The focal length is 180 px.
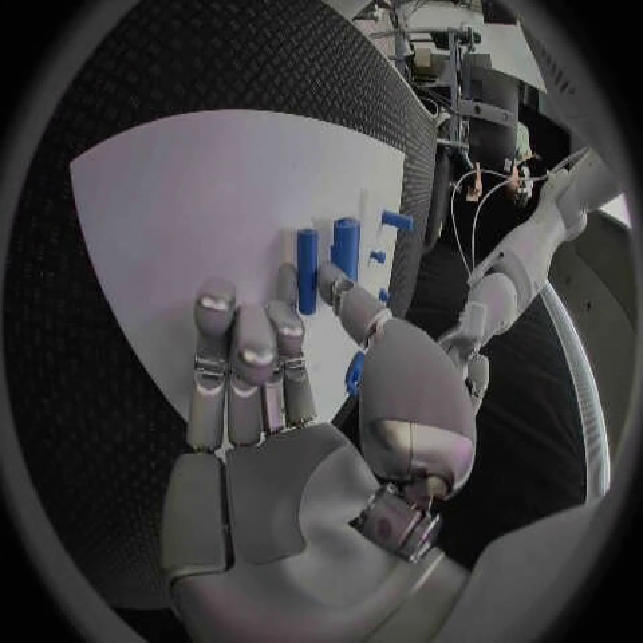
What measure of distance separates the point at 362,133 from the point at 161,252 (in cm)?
20.7

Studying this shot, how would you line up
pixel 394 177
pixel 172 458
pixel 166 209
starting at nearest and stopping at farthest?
pixel 166 209, pixel 172 458, pixel 394 177

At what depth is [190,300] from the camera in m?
0.088

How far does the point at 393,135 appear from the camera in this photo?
20.4 centimetres

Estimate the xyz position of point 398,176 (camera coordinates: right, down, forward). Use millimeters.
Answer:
(138, -195, 248)

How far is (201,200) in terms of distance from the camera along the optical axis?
0.075 m

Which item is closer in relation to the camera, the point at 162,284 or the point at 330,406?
the point at 162,284

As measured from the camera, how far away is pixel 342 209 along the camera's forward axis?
0.541 ft

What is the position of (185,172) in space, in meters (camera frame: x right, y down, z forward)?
(-0.066, -0.059, 0.064)

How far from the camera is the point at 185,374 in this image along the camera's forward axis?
0.313 ft

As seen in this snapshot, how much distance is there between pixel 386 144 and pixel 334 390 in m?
0.324

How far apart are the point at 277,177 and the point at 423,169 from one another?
1.606 feet

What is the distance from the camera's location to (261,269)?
120 millimetres

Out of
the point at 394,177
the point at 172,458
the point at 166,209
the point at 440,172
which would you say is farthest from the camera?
the point at 440,172

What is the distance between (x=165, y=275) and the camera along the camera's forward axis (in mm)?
73

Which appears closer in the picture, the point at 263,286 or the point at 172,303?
the point at 172,303

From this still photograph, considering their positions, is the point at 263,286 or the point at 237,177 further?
the point at 263,286

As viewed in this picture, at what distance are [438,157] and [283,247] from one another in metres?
1.540

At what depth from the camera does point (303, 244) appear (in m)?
0.122

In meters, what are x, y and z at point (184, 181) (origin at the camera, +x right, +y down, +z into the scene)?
(-0.066, -0.056, 0.065)

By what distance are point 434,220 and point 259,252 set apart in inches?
59.76

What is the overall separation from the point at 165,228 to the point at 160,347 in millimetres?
53

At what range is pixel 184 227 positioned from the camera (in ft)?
0.240
